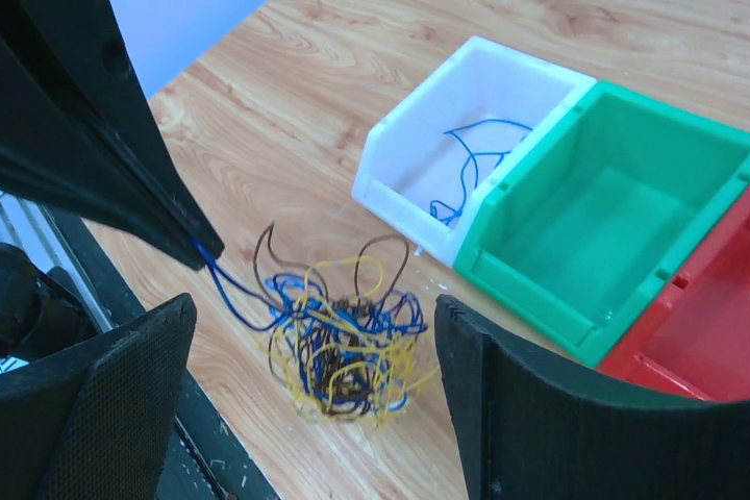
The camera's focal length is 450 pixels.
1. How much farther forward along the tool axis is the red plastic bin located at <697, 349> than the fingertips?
approximately 64 mm
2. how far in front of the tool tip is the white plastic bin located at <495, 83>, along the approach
approximately 308 mm
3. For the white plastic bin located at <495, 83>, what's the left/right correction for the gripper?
right: 157 mm
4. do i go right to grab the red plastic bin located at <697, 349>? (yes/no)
yes
